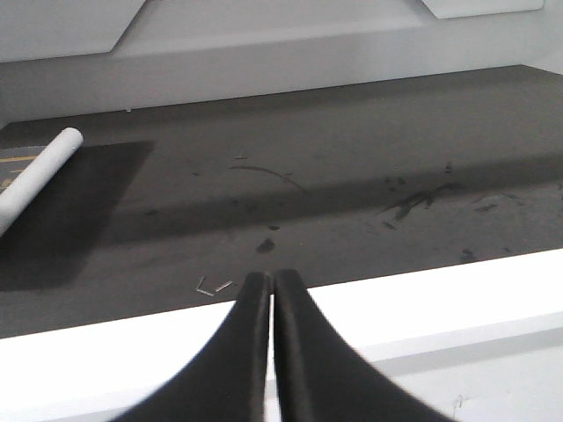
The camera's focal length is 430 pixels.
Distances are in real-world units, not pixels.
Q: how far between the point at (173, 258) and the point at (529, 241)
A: roughly 35.4 centimetres
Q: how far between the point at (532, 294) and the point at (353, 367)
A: roughly 33.5 centimetres
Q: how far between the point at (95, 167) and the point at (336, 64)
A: roughly 59.6 centimetres
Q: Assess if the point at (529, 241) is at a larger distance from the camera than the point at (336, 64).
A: nope
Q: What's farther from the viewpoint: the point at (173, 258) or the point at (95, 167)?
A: the point at (95, 167)
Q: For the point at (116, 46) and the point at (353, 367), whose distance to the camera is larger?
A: the point at (116, 46)
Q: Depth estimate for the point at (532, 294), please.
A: roughly 34.3 centimetres
